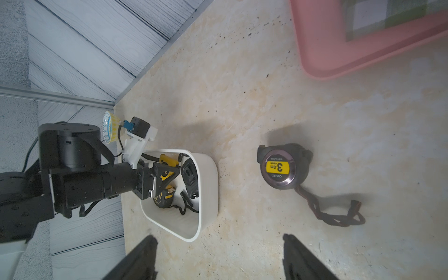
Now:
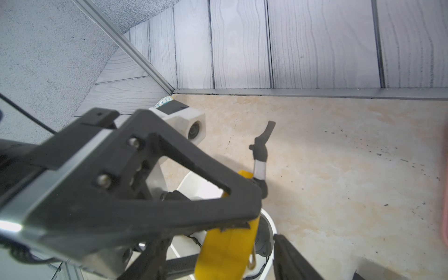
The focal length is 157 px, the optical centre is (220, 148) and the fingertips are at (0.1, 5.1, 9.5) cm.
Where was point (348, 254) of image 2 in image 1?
[258, 137]
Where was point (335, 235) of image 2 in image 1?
[247, 129]
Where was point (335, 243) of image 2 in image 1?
[249, 135]
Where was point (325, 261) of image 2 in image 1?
[248, 155]
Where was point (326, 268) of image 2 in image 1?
[250, 159]
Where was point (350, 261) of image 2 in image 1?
[261, 141]
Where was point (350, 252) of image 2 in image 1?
[259, 135]
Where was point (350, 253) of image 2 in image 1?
[259, 136]
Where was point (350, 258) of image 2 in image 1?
[261, 139]
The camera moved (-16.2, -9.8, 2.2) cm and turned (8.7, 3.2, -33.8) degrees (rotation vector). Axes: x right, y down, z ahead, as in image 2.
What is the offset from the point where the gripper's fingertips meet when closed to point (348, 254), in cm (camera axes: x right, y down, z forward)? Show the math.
In image 1: (258, 137)
Lens distortion: small
With the camera's turn undone = (258, 137) rotated by (-8.7, -3.2, 33.8) degrees = (243, 180)
Shift in x = 243 - 348 = -105 px
Pixels from centre = 243 - 220 = 23 px
Depth = (focal length * move right - pixels from centre * move ahead) / shift = (157 * (-16.2) - 23 * 2.2) / (-105) = (-2543.4 - 50.6) / (-105) = -2594 / (-105) = 24.7 cm
Right of the camera ~ 20.1 cm
Down from the camera ~ 15.5 cm
Offset = (right, down, depth) - fingertips = (20.1, 15.5, 24.7) - (0.1, 5.1, 9.5) = (20.0, 10.4, 15.2) cm
If I closed now, would that point be between the fingertips? no
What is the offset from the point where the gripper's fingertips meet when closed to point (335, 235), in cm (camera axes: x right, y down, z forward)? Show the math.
In image 1: (247, 129)
Lens distortion: small
With the camera's turn undone = (247, 129) rotated by (-8.7, -3.2, 33.8) degrees = (238, 167)
Shift in x = 238 - 335 = -97 px
Pixels from centre = 238 - 220 = 18 px
Depth = (focal length * move right - pixels from centre * move ahead) / shift = (157 * (-16.2) - 18 * 2.2) / (-97) = (-2543.4 - 39.6) / (-97) = -2583 / (-97) = 26.6 cm
Right of the camera ~ 19.5 cm
Down from the camera ~ 13.6 cm
Offset = (right, down, depth) - fingertips = (19.5, 13.6, 26.6) - (0.1, 5.1, 9.5) = (19.4, 8.5, 17.1) cm
If I closed now, would that point be between the fingertips? no
